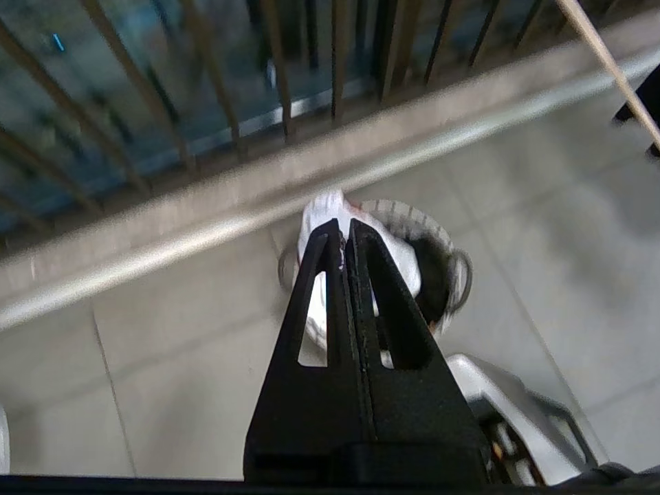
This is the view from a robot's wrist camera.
Would you say point (511, 310) is behind the laundry basket seen at (414, 211), depth-wise, from the camera's view?
yes
What's the as-the-crow-flies distance from point (175, 468) to the laundry basket seen at (414, 211)? I need it in centimeters. Roughly is fine.
93
Where along the depth axis is point (175, 468), counting from the camera? I need it in centimeters. Roughly is fine.
118
Could you figure out which of point (455, 291) and point (220, 221) is farther away?
point (220, 221)
Out of point (21, 66) and point (260, 298), which is closer in?
point (21, 66)
